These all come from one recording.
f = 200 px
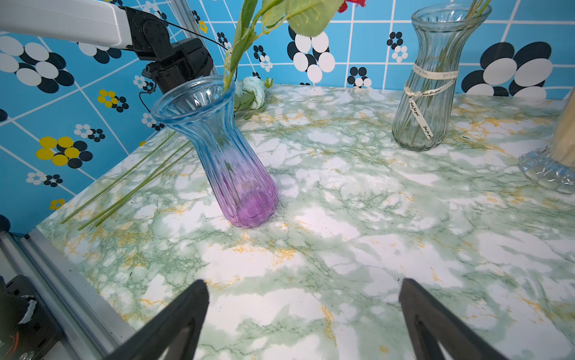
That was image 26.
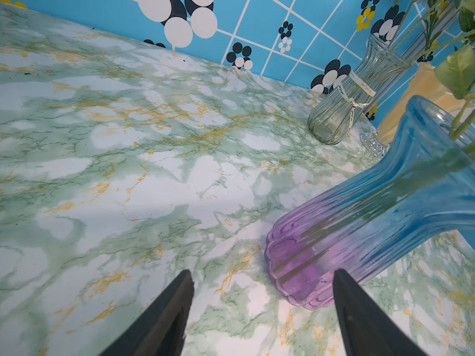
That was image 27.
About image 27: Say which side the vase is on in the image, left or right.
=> right
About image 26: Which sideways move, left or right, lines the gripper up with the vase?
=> left
